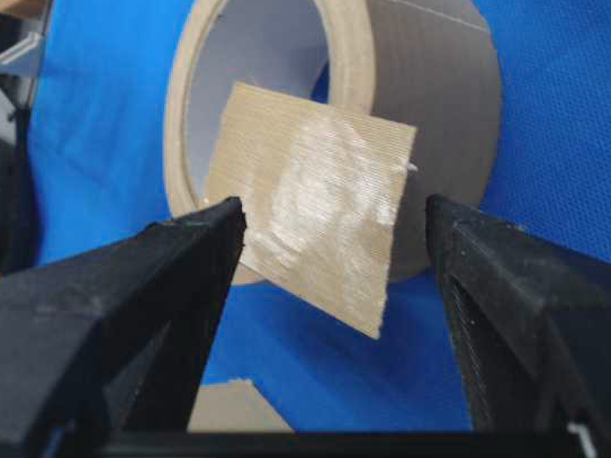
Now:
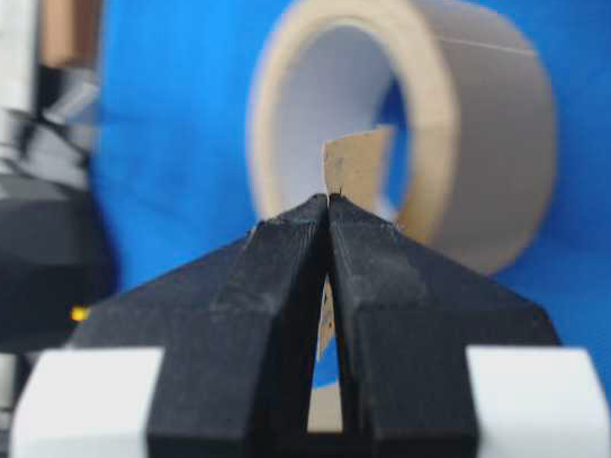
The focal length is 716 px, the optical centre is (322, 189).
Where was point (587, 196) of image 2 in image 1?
[525, 197]
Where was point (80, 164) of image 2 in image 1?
[13, 117]
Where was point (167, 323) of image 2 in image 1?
on the gripper
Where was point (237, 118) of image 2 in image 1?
hidden
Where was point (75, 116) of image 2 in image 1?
[18, 66]
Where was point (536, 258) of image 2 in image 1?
hidden
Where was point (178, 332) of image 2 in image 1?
on the gripper
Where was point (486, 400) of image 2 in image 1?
out of view
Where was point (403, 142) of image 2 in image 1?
hidden
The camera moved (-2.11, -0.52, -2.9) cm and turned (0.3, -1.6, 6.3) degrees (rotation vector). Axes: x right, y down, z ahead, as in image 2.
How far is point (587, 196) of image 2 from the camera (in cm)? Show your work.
Same point in image 1: (525, 197)
Lens distortion: small
Without the rotation = (525, 197) rotated by (-0.3, 1.6, -6.3) degrees = (547, 177)
Disparity in x = 547 − 587 = -40 px
Pixels from centre = 547 − 322 = 225 px
Depth = (focal length × move right − pixels from centre × move ahead) ÷ disparity = (716 × (-2.11) − 225 × (-2.9)) ÷ (-40) = (-1510.76 − (-652.5)) ÷ (-40) = -858.26 ÷ (-40) = 21.5 cm
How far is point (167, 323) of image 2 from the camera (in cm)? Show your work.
Same point in image 1: it moves with the camera, so can't triangulate
Depth by eye ≈ 7.2 cm
